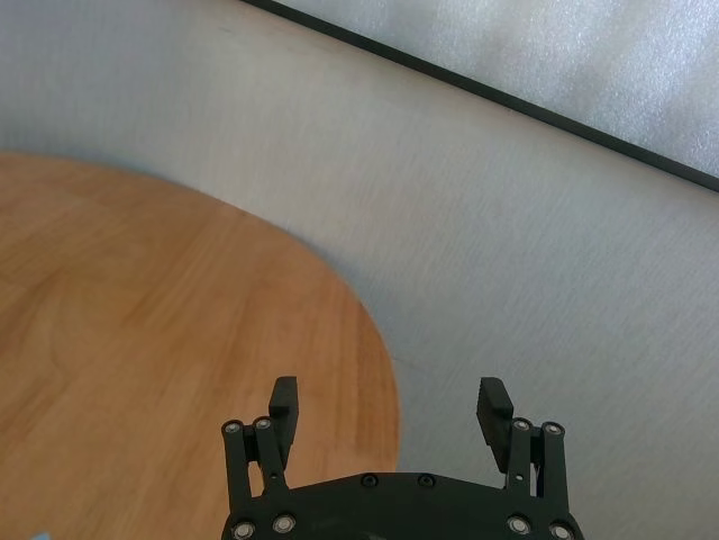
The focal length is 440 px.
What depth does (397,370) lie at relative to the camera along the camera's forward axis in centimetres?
63.3

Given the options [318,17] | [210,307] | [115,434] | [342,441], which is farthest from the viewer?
[318,17]

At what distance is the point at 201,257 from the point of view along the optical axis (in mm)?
465

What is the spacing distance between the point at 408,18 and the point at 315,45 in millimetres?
110

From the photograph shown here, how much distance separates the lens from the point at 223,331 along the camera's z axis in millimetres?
378

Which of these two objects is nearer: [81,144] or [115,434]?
[115,434]

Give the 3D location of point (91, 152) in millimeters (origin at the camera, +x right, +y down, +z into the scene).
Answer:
(-379, -170, 621)

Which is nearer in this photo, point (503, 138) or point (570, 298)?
point (503, 138)

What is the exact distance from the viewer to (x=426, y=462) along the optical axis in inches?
27.09

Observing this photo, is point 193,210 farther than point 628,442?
No

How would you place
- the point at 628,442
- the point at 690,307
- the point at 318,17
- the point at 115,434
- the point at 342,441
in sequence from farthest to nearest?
the point at 628,442 > the point at 690,307 > the point at 318,17 > the point at 342,441 > the point at 115,434

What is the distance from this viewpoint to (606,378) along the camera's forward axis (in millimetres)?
558

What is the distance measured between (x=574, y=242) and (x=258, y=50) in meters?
0.42

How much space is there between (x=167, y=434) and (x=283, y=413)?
173 mm

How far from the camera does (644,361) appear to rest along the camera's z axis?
0.54 m

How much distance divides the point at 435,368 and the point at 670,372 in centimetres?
28.5

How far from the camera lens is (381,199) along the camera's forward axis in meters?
0.54

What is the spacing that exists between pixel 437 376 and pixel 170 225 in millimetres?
397

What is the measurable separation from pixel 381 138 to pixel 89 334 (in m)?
0.35

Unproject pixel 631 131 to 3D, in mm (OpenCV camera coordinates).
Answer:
(265, -138, 427)

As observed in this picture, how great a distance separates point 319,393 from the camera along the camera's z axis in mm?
354

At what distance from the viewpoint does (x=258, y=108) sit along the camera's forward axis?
536 millimetres

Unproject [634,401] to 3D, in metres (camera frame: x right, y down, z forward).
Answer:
(0.350, 0.164, 0.560)
